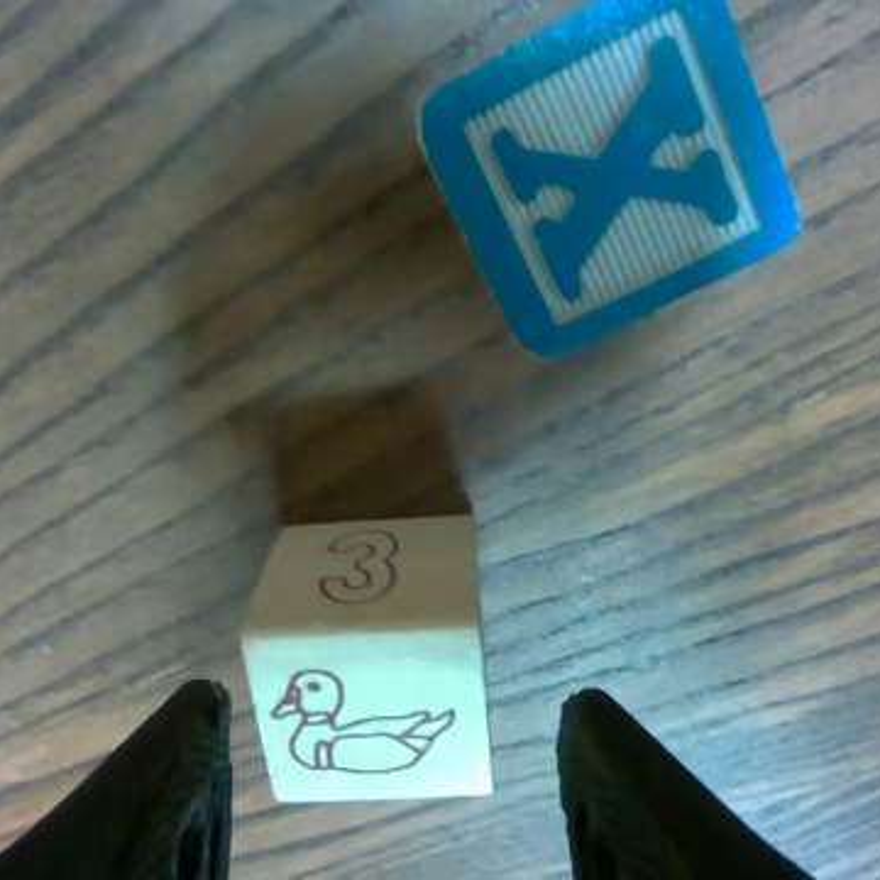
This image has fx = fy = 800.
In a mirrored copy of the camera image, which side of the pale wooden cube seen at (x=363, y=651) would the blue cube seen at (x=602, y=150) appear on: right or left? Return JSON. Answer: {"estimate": "left"}
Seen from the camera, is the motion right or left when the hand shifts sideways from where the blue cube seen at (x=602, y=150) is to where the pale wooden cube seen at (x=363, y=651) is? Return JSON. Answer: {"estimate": "left"}
